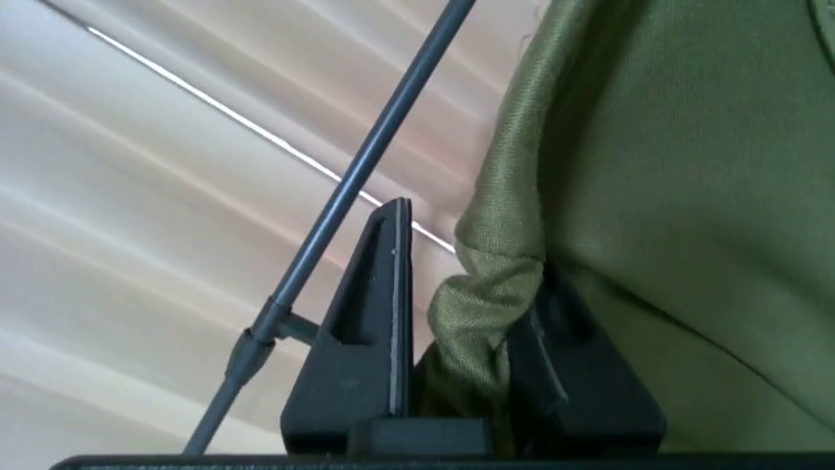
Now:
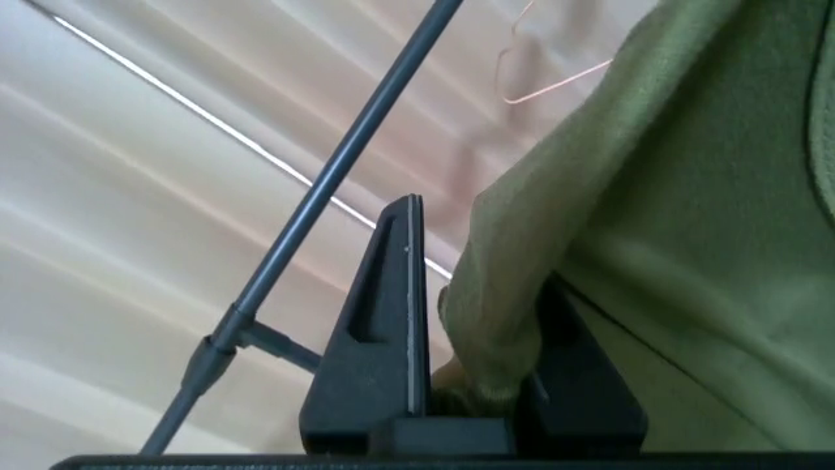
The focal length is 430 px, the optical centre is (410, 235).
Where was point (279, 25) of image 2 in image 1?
[300, 21]
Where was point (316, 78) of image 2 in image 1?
[338, 72]
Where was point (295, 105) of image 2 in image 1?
[319, 99]
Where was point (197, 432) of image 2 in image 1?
[239, 422]
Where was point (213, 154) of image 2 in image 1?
[241, 152]
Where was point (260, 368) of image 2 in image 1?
[296, 359]
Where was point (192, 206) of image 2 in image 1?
[224, 204]
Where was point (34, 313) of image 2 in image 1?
[83, 312]
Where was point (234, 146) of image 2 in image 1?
[261, 144]
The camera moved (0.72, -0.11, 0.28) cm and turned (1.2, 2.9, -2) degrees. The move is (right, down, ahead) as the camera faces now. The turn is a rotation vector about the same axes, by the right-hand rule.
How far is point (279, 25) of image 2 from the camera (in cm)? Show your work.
Same point in image 1: (300, 21)
Lens distortion: small
With the camera's turn undone = (300, 21) rotated by (-1.2, -2.9, 2) degrees = (285, 25)
Disparity in x = 285 - 279 = 6 px, too small to triangulate
Estimated depth ≈ 54.1 cm
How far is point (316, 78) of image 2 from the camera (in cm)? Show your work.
Same point in image 1: (338, 72)
Lens distortion: small
With the camera's turn undone = (338, 72) rotated by (-1.2, -2.9, 2) degrees = (322, 78)
Disparity in x = 322 - 316 = 6 px, too small to triangulate
Estimated depth ≈ 57.1 cm
